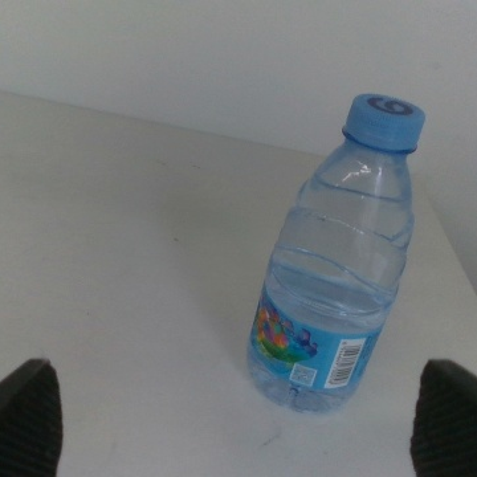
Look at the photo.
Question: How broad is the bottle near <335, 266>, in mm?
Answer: 59 mm.

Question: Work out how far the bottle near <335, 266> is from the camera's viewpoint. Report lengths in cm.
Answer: 26.6 cm.

